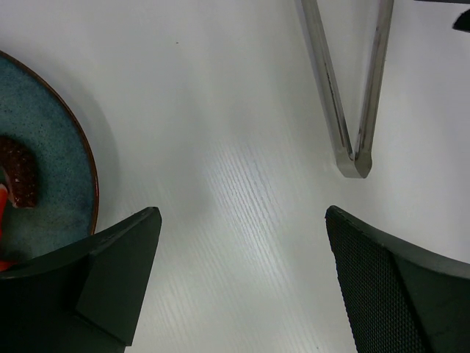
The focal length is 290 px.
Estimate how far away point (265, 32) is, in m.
0.263
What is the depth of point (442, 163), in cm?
32.7
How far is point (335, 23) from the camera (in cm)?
28.6
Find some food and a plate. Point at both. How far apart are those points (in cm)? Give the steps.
Food: at (17, 159), depth ~ 18.4 cm
Plate: at (37, 118), depth ~ 19.4 cm
Difference in the image plane ~ 3.0 cm
Depth difference = 19.4 - 18.4 = 1.0 cm
Total distance = sqrt(difference in the image plane**2 + depth difference**2) = sqrt(3.0**2 + 1.0**2) = 3.2 cm
